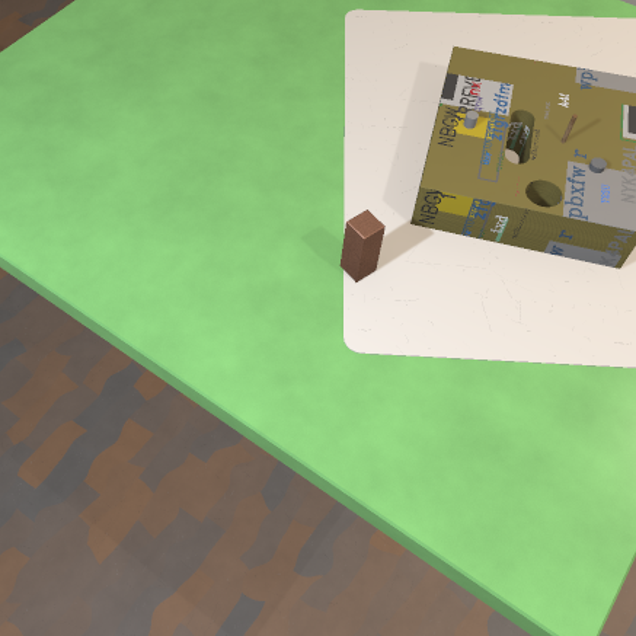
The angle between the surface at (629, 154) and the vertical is 90 degrees.
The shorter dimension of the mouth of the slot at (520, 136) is 0.022 m.
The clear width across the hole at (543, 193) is 0.032 m.
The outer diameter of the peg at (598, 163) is 0.014 m.
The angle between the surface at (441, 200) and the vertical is 1 degree.
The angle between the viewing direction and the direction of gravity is 33 degrees.
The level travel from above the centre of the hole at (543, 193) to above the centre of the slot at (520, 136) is 0.072 m.
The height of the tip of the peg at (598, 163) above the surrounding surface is 0.006 m.
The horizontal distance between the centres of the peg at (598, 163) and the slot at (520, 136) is 0.074 m.
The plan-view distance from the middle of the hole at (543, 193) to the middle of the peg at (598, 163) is 0.062 m.
